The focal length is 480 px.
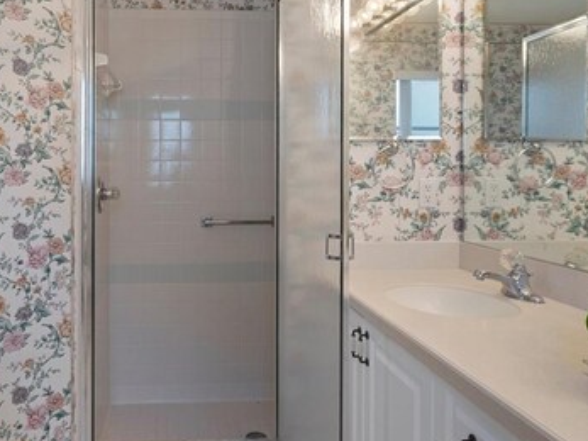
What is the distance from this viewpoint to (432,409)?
115 cm

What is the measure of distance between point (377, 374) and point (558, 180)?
31.6 inches

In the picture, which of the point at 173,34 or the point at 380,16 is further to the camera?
the point at 173,34

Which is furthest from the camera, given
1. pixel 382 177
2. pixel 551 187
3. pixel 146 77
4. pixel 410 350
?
pixel 146 77

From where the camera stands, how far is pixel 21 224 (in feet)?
4.73

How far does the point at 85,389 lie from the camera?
1.84m

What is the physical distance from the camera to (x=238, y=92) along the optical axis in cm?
263

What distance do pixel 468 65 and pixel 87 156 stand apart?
4.97 feet

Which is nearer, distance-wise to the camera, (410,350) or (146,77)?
(410,350)

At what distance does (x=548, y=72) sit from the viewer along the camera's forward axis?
5.26 feet

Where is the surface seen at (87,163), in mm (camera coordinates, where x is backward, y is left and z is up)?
(-1791, 815, 223)

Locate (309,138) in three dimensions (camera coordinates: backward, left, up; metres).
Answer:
(-1.61, -0.04, 0.28)

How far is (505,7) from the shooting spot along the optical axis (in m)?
1.76

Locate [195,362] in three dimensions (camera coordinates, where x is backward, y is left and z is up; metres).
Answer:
(-2.73, 0.57, -0.78)

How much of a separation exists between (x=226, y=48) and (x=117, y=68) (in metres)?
0.61

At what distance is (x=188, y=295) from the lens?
8.81 feet

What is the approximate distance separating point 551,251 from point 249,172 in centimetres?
152

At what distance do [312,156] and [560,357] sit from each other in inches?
32.5

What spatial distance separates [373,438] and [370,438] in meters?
0.02

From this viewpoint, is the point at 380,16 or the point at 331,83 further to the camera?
the point at 380,16

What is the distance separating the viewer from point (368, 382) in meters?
1.46

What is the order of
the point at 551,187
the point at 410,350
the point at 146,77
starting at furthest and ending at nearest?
the point at 146,77 → the point at 551,187 → the point at 410,350

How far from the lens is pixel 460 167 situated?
1.99 meters
